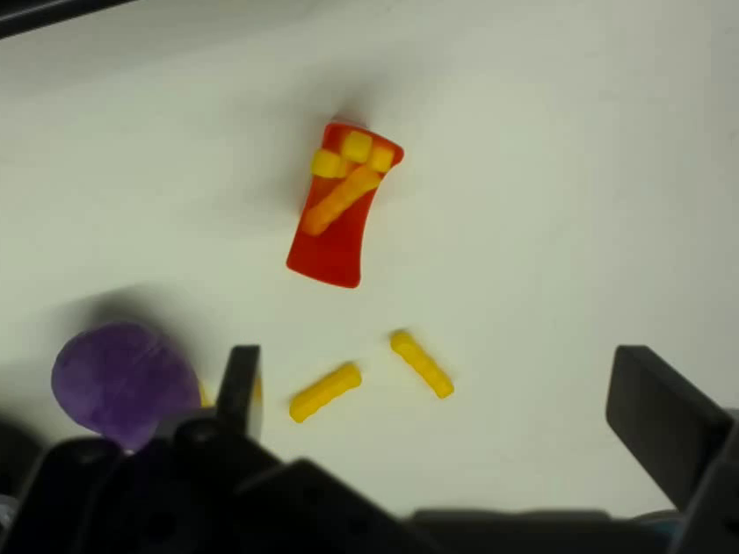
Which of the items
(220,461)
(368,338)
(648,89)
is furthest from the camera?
(368,338)

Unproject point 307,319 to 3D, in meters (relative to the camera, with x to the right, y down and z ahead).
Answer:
(-0.039, 0.026, 0.397)

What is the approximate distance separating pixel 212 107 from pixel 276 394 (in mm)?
186

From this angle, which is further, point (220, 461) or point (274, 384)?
point (274, 384)

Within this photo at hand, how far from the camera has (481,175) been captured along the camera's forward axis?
37.3 centimetres

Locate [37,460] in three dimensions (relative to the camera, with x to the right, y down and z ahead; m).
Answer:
(-0.216, 0.120, 0.400)

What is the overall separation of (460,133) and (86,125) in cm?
20.4

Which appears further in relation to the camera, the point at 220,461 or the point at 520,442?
the point at 520,442

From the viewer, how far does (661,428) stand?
0.142 meters

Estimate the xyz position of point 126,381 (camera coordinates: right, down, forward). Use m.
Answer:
(-0.132, 0.057, 0.338)

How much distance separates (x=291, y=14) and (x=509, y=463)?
1.063 ft

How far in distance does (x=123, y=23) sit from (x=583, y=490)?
424 millimetres

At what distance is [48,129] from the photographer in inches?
13.20

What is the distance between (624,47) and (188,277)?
269 millimetres

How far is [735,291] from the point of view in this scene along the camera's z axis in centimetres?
42.1

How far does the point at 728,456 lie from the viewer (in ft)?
0.355

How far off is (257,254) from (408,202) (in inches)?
3.65

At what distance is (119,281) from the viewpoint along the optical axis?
37.3cm

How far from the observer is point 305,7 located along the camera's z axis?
0.328 meters

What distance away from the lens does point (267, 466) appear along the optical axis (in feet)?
0.327

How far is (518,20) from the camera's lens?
0.343m

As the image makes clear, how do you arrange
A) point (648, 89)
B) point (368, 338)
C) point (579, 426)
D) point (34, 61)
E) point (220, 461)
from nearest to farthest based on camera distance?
point (220, 461) < point (34, 61) < point (648, 89) < point (368, 338) < point (579, 426)
